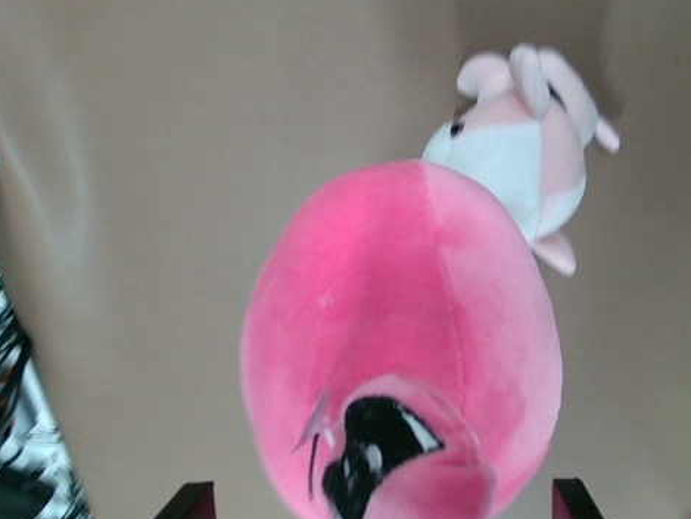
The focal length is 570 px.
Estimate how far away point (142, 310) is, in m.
0.636
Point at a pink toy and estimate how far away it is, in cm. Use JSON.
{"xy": [404, 363], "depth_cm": 16.6}
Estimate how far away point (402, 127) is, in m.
0.513
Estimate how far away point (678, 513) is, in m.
0.870
